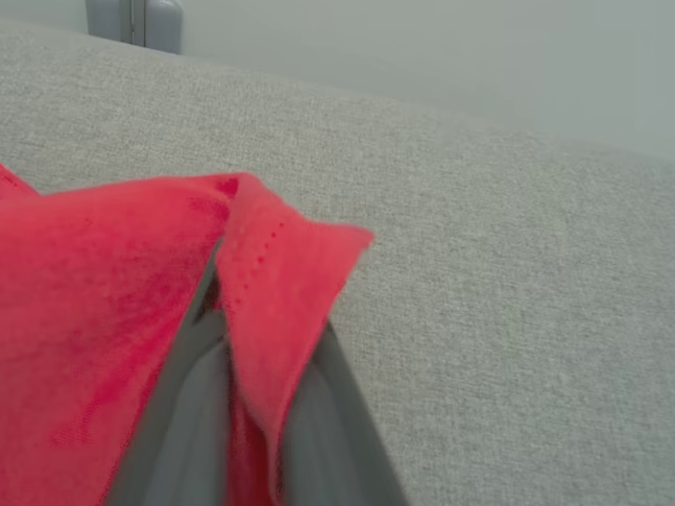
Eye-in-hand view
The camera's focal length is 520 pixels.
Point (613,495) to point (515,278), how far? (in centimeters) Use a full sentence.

The distance of point (613,495) from point (515,278) is about 8.8 cm.

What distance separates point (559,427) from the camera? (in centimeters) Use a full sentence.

From the viewpoint of this photo, point (559,427) is 21.7 cm away.

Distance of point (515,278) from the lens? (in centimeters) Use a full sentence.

Point (515,278) lies at roughly 25.4 cm from the camera.

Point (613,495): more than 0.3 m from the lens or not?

No

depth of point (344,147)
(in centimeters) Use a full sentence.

Point (344,147) is at a depth of 27.4 cm.

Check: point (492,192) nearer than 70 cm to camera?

Yes

